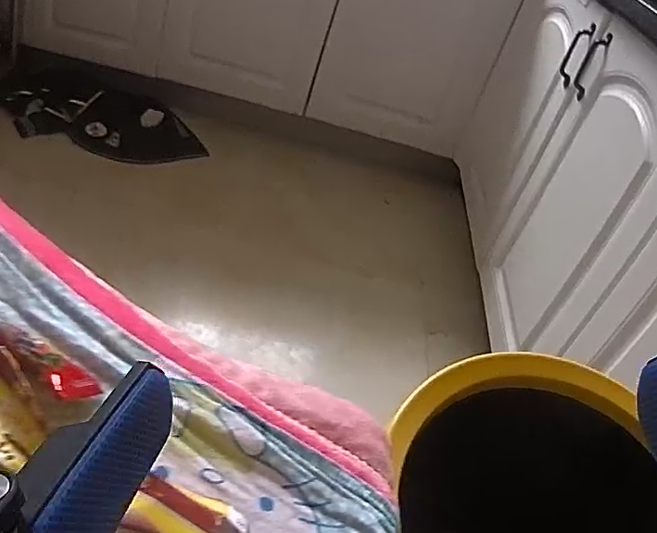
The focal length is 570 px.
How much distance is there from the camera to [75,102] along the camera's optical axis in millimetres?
1344

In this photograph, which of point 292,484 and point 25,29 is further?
point 25,29

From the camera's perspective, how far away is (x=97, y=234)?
43.26 inches

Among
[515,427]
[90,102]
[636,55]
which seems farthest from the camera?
[90,102]

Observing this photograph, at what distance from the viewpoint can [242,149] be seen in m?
1.443

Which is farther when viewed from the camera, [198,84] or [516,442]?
[198,84]

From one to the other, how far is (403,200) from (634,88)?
80.7 centimetres

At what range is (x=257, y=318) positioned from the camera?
42.05 inches

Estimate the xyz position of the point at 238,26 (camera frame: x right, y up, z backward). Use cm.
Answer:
(-23.1, 57.8, -129.5)

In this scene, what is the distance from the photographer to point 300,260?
1.209 metres

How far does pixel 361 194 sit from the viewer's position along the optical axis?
142.9cm

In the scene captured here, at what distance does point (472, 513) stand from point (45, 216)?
995mm

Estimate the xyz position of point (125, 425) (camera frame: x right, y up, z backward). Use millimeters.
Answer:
(-36, -28, -94)

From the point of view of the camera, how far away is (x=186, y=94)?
4.710 feet

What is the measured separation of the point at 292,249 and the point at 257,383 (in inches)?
37.26

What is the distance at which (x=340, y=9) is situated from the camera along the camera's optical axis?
124.4 centimetres

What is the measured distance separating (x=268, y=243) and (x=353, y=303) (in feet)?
0.737

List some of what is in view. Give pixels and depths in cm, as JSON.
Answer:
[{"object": "bin", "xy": [413, 440], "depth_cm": 33.8}]
